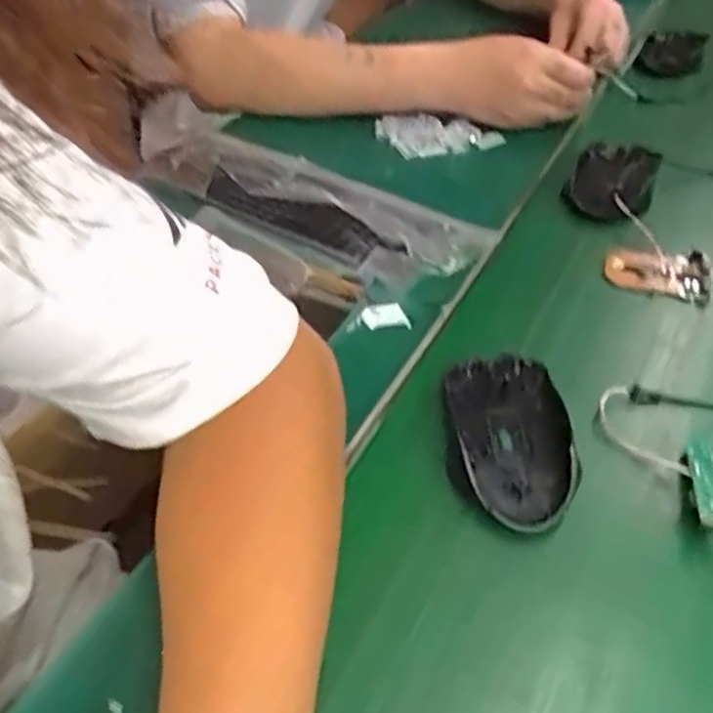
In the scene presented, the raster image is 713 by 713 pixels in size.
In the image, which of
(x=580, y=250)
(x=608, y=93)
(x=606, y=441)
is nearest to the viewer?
(x=606, y=441)

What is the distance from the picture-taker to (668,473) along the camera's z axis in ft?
1.17

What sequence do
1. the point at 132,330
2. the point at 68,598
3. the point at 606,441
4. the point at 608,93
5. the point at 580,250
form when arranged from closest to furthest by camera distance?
the point at 132,330
the point at 606,441
the point at 68,598
the point at 580,250
the point at 608,93

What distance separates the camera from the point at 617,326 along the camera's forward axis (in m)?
0.67

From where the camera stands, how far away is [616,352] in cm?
69.2

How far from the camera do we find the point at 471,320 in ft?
2.60

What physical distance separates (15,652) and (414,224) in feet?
1.24

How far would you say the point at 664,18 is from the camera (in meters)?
0.95

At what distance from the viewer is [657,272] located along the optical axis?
1.567 feet

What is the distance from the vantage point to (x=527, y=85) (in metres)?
0.61

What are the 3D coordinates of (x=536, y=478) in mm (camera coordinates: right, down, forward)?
(91, 61, 354)

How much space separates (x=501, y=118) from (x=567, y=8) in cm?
25.8

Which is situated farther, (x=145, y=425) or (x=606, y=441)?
(x=606, y=441)

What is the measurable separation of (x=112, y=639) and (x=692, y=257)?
0.50 m

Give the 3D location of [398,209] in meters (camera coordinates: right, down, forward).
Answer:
(0.031, -0.110, 0.523)

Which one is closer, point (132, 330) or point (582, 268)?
point (132, 330)

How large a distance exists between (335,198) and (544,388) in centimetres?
22.3

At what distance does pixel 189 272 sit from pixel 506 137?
0.41m

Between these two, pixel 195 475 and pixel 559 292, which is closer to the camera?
pixel 195 475

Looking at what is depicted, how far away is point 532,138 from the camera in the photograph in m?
0.62

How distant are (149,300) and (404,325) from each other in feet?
0.62

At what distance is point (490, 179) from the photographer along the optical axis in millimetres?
619

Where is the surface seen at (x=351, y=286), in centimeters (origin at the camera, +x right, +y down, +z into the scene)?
(-0.4, -4.8, 48.2)
